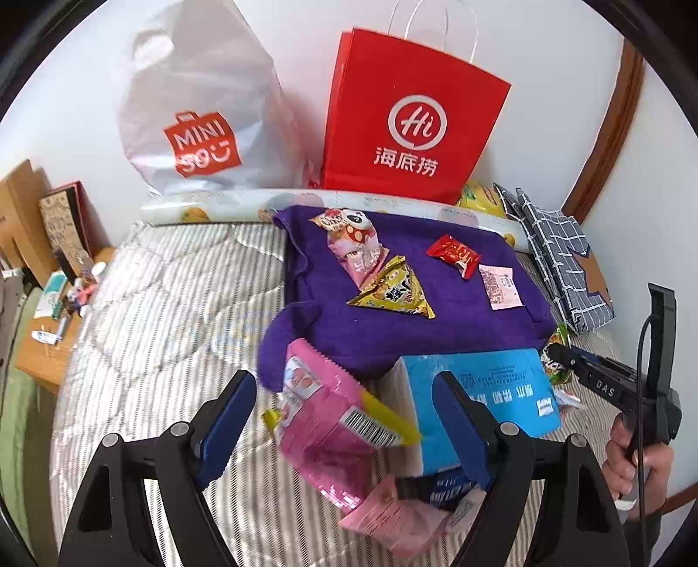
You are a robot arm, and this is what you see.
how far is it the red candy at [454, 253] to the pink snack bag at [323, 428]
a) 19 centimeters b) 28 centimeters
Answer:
b
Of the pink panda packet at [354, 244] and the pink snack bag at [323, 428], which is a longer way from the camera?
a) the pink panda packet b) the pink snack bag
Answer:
a
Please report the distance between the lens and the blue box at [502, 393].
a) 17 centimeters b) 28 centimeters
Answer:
a
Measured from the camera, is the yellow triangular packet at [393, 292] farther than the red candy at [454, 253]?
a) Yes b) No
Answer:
b
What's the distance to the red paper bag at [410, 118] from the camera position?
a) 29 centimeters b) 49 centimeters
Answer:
a
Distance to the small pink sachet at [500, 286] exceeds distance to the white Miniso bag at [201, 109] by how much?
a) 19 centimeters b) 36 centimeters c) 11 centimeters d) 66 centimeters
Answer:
c
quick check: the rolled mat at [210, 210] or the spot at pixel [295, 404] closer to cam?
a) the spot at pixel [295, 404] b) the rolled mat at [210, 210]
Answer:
a
